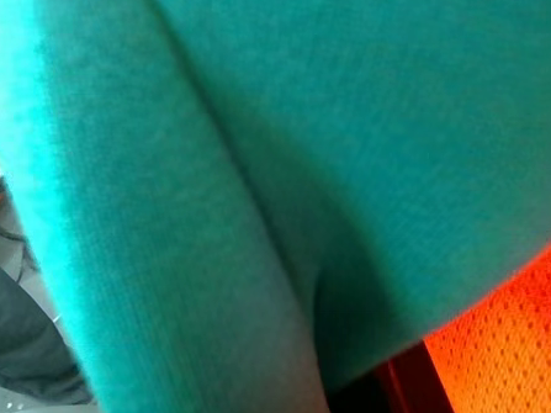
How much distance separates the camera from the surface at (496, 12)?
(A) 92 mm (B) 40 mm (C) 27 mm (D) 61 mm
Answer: (D)
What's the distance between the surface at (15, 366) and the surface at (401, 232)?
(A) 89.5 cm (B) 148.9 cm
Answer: (A)
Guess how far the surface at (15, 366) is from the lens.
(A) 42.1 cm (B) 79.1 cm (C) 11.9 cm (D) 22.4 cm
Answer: (B)
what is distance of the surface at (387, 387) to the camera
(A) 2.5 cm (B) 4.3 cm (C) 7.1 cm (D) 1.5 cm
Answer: (C)
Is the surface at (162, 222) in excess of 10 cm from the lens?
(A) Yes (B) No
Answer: (B)
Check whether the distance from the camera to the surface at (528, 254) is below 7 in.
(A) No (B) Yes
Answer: (B)
